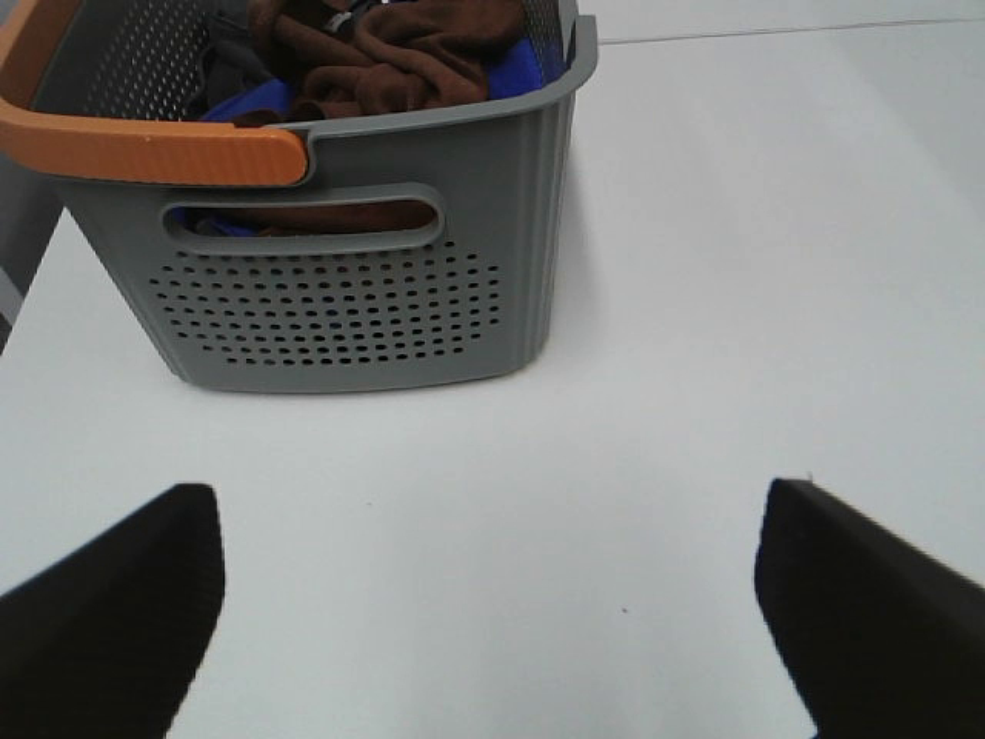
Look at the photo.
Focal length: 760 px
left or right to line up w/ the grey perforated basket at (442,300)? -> Left.
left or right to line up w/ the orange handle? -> Left.
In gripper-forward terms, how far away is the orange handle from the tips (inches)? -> 8.1 inches.
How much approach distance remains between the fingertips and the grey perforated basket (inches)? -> 10.4 inches.
